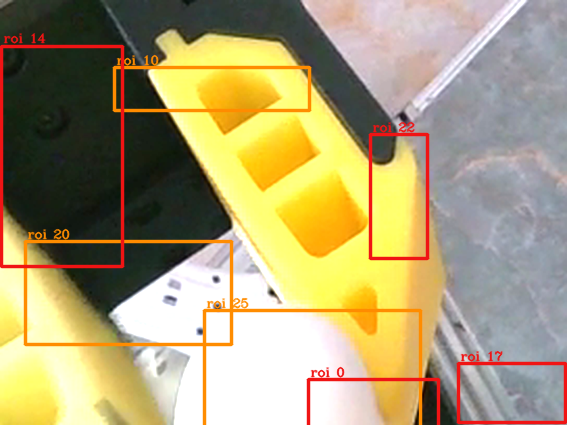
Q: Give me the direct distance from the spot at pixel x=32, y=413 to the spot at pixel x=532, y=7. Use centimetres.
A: 67.0 centimeters
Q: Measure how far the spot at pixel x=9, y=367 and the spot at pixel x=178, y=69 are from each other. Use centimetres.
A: 4.8 centimeters
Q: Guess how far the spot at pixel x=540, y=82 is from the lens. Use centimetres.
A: 65.0 centimeters
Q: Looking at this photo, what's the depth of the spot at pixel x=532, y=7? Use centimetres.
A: 69.6 centimeters
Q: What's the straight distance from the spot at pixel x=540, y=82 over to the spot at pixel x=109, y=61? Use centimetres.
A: 56.9 centimeters
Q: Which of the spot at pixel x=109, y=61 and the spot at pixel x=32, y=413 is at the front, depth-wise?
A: The spot at pixel x=32, y=413
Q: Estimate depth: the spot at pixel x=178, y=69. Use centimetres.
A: 12.0 centimeters
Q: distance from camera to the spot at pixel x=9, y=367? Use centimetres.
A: 10.5 centimeters
